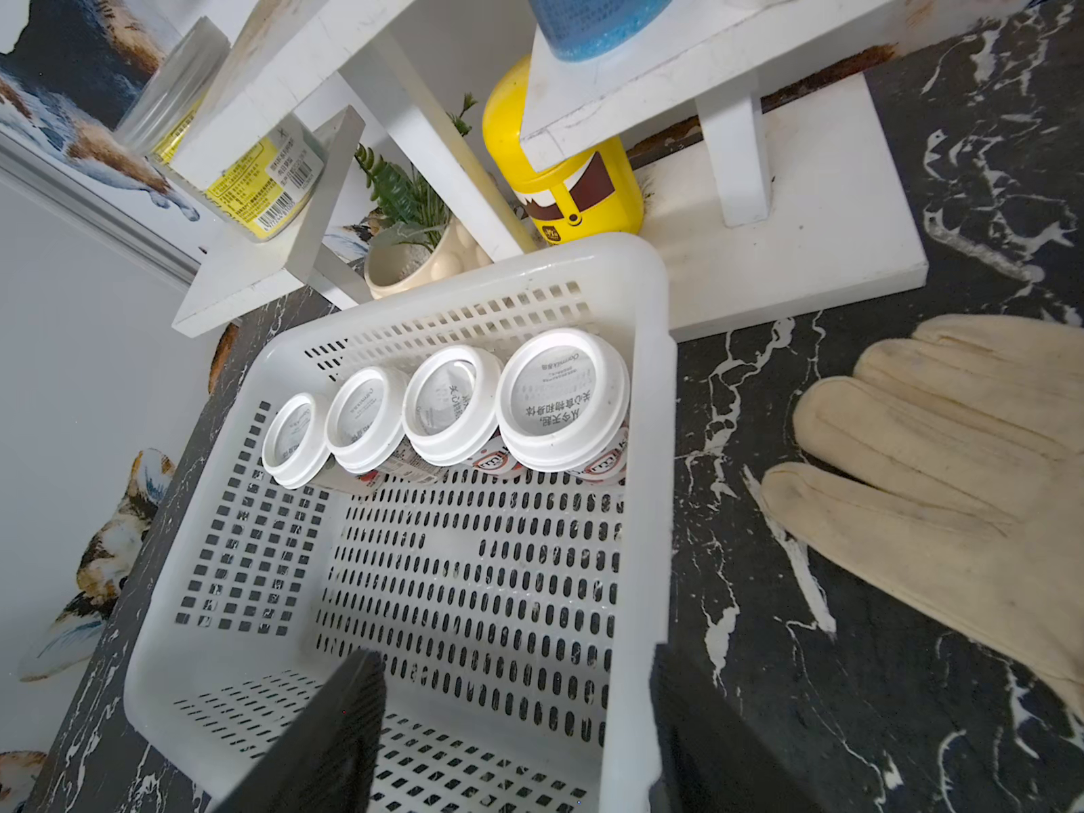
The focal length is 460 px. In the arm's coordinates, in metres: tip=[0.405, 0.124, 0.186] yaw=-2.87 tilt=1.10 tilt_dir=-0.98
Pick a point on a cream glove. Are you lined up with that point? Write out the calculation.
Cream glove: pixel (1012, 492)
Spot straight below the gripper: (625, 684)
Offset right in the picture ~ 0.137 m
Offset up in the picture ~ 0.066 m
Picture right, in the arm's axes = (cos(yaw), sin(yaw)) = (cos(-2.87), sin(-2.87)) = (-0.963, -0.268)
Picture up, in the arm's axes = (-sin(yaw), cos(yaw)) = (0.268, -0.963)
Move = offset right * picture right + offset up * picture up = 0.137 * (-0.963, -0.268) + 0.066 * (0.268, -0.963) = (-0.114, -0.100) m
New position = tip + move = (0.405, 0.124) + (-0.114, -0.100) = (0.291, 0.024) m
Length of the move = sqrt((-0.114)**2 + (-0.100)**2) = 0.152 m
Lined up (within 0.02 m)? 0.152 >= 0.02, so no
